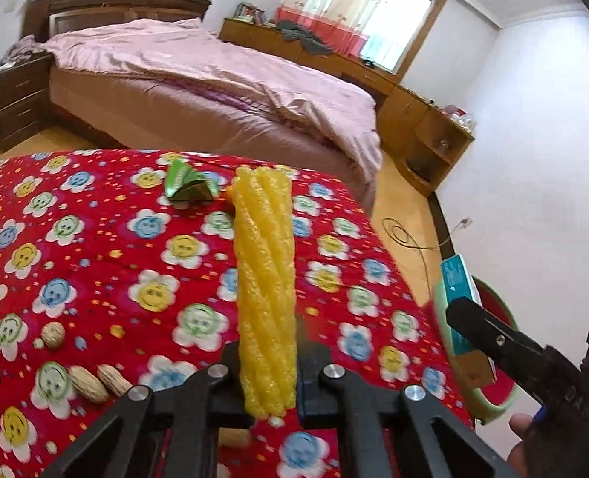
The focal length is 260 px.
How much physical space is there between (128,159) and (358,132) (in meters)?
0.721

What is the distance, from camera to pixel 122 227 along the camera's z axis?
20.4 cm

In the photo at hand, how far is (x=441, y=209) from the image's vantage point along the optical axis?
2014mm

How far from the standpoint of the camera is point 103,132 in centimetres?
96.3

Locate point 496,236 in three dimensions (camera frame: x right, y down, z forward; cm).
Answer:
(117.6, -3.2, 118.9)

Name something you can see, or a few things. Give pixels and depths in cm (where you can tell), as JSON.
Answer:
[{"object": "walnut", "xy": [54, 335]}, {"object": "red smiley-print tablecloth", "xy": [70, 245], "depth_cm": 16.8}, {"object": "yellow foam fruit net", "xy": [267, 287]}, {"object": "bed", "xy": [206, 79], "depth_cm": 80.3}, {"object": "box", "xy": [456, 296]}, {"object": "green folded carton", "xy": [187, 181], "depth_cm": 24.6}]

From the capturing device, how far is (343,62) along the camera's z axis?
2.514 m

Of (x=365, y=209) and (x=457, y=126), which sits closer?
(x=365, y=209)

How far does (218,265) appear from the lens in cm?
22.2

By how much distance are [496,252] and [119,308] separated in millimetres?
1596

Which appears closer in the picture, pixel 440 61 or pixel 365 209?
pixel 365 209

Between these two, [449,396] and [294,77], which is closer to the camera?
[449,396]

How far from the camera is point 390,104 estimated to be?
2.576 m

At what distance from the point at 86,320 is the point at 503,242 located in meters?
1.637

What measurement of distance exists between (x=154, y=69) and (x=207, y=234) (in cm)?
101.4

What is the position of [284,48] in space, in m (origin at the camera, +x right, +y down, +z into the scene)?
(-0.083, -2.308, 2.549)

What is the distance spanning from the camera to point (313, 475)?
0.410ft

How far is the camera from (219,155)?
1.120 ft
